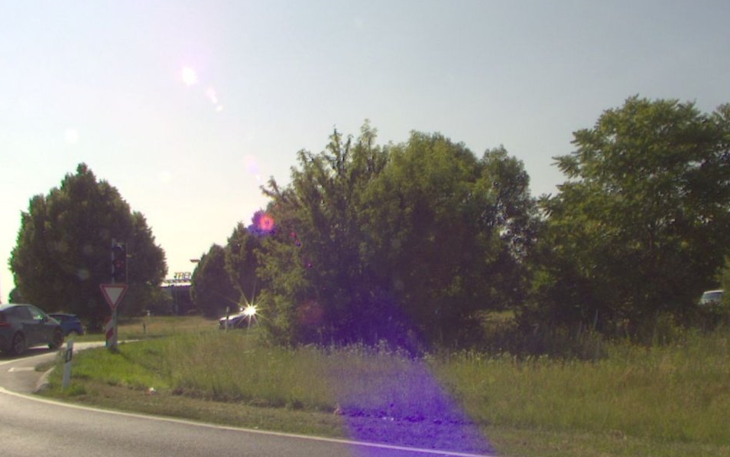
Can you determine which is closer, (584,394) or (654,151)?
(584,394)

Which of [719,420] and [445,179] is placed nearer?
[719,420]

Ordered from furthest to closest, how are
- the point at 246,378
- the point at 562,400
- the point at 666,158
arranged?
1. the point at 666,158
2. the point at 246,378
3. the point at 562,400

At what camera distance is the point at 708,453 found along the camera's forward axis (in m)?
8.36

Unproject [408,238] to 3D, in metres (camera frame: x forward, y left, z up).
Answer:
(23.29, -1.33, -0.30)

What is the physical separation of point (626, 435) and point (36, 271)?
142 feet

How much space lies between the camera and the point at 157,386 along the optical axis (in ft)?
49.2

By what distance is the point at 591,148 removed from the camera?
105 ft

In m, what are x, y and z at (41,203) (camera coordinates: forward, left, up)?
(47.96, 20.83, 1.59)

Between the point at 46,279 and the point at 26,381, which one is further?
the point at 46,279

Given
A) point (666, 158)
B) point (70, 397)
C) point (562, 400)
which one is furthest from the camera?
point (666, 158)

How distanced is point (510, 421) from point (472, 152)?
76.5 ft

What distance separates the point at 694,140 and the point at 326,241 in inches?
620

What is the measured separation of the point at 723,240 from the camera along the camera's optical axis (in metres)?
29.7

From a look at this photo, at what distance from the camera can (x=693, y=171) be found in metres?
29.0

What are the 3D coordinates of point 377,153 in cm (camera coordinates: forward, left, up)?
(2649, -40, 246)

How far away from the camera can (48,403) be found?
40.9 feet

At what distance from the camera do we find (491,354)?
1833cm

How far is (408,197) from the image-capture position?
75.4 ft

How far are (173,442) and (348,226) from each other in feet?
51.8

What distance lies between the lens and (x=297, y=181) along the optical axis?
2490 centimetres

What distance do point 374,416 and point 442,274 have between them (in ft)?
46.6

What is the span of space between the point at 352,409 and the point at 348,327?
38.8 feet
